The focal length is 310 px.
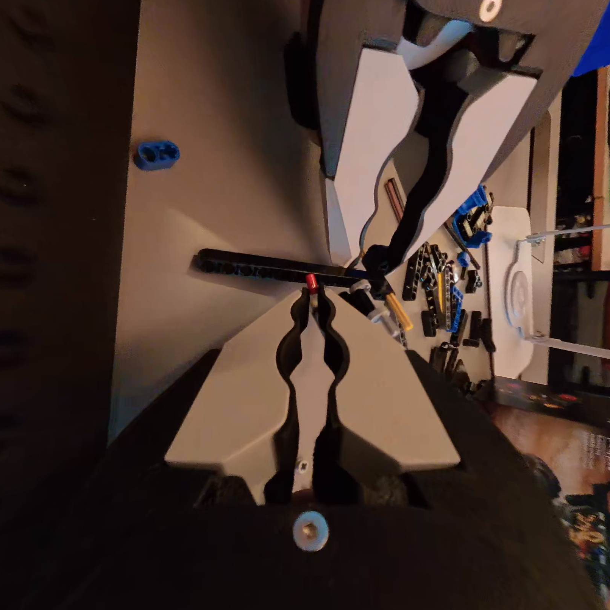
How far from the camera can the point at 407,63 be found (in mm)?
126

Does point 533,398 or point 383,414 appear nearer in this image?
point 383,414

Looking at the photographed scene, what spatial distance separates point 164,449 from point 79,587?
0.081 feet

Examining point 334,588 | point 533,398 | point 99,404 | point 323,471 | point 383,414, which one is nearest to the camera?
point 334,588

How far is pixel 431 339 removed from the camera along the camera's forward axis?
0.871 ft

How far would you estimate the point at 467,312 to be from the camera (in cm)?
29.7

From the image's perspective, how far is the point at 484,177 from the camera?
138mm

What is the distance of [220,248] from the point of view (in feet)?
0.466

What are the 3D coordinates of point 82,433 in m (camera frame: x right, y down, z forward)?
(-0.069, 0.041, 0.095)

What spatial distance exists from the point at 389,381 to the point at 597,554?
32.0 cm

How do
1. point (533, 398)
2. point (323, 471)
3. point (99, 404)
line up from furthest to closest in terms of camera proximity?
point (533, 398), point (323, 471), point (99, 404)

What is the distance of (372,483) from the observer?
6.8 centimetres

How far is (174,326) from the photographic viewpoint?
0.420ft

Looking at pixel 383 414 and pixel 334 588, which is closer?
pixel 334 588

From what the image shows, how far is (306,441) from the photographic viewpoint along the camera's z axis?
0.565ft

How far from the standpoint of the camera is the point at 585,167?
1445mm

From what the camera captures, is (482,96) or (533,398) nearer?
(482,96)

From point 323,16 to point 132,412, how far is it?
0.143m

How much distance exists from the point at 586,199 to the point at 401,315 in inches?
76.87

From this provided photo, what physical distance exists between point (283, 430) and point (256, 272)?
89 mm

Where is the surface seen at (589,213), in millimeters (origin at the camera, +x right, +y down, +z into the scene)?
(1402, -440, 1485)

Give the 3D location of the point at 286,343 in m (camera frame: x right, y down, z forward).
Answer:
(-0.006, 0.013, 0.097)

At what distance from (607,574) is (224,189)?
15.66 inches
